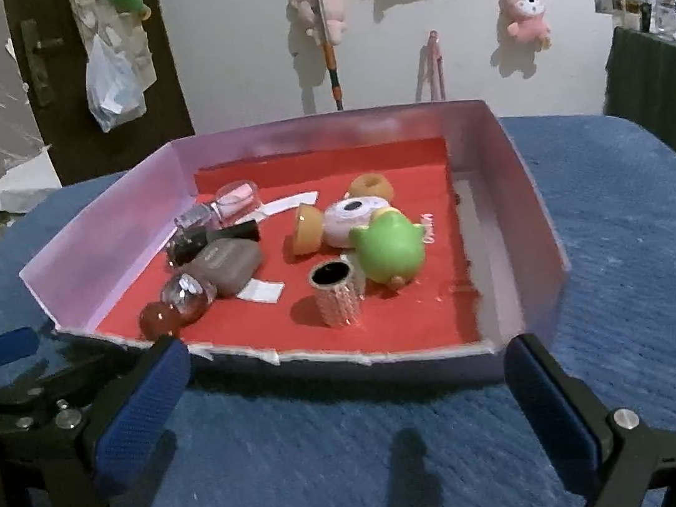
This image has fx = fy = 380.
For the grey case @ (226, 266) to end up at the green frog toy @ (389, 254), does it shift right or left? right
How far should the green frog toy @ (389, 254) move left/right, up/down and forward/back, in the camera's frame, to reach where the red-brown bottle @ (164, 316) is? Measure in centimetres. left: 13.2, down: 3.8 and back: 0.8
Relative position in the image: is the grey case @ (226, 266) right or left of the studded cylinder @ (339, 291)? left
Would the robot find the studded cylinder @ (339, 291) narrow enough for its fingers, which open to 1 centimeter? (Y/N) N
